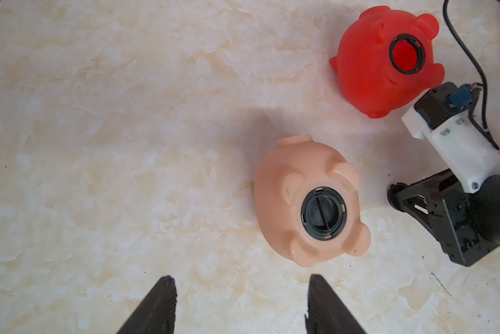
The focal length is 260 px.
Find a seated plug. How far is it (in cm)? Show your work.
Location: (324, 213)
Endpoints: (318, 188), (328, 239)
Size in the image = √((328 − 318)² + (239 − 188)²) = 52 px
True size ≈ 4.4 cm
Distance = focal length × true size ÷ size in the image = 260 × 4.4 ÷ 52 = 22.0 cm
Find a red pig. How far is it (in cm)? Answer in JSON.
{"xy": [383, 63], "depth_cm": 28.0}
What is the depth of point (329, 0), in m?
0.414
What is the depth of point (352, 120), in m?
0.360
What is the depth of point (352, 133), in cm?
35.4
